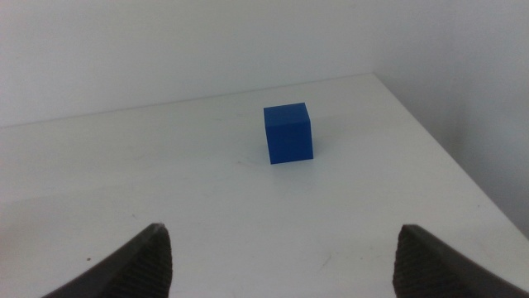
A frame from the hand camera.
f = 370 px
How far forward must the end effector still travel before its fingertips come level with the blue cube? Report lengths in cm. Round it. About 30 cm.
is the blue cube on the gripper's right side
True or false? True.
